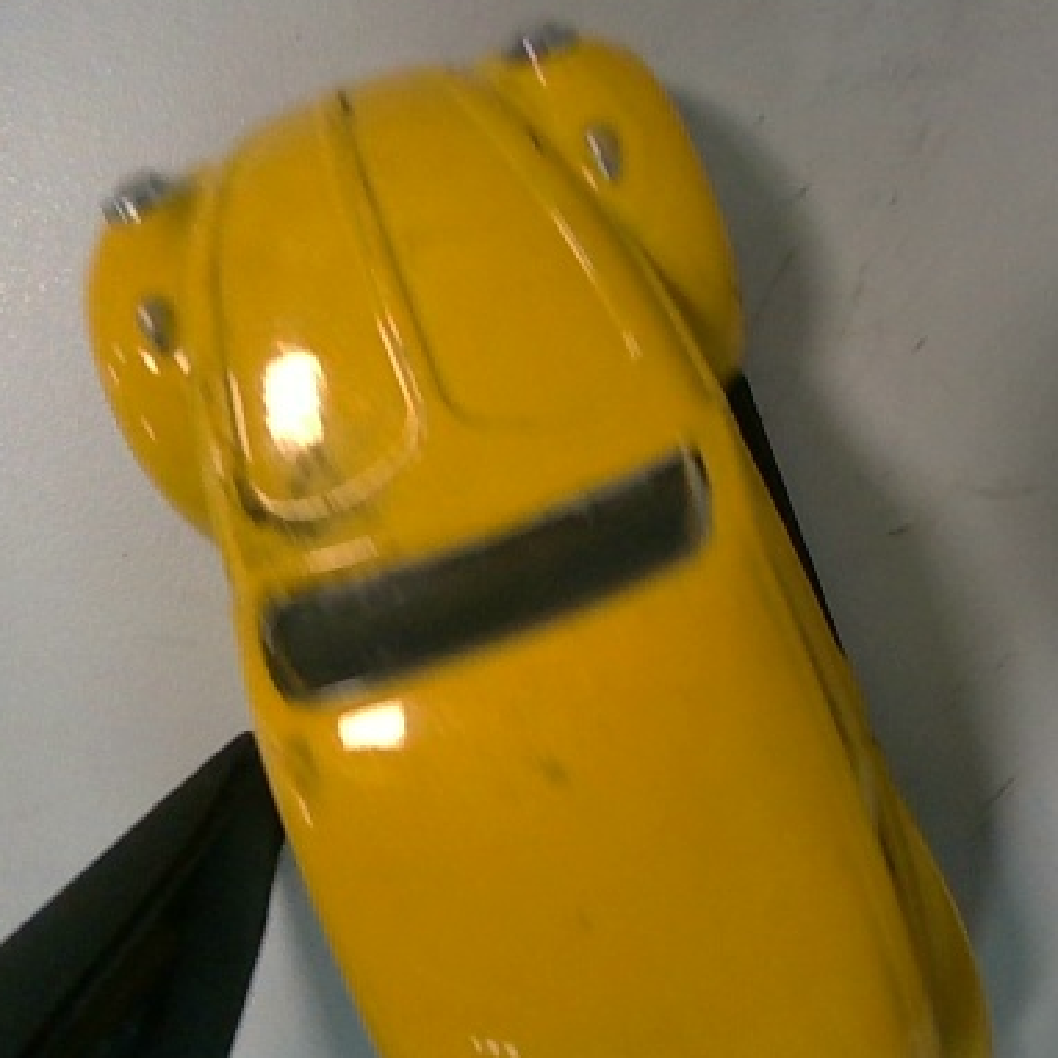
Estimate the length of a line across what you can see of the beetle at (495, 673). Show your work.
Physical span ≈ 4.1 cm
Endpoints: (263, 753), (803, 568)
Span in the image = √((803 - 263)² + (753 - 568)²) = 571 px
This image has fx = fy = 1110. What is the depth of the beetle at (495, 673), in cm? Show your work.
Distance from the camera = focal length × physical span / span in the image = 1110 × 4.1 / 571 = 8.0 cm
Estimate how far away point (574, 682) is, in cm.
7.5
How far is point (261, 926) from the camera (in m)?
0.091
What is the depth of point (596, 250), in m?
0.077
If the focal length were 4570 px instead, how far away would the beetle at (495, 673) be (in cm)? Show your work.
Distance from the camera = focal length × physical span / span in the image = 4570 × 4.1 / 571 = 32.8 cm
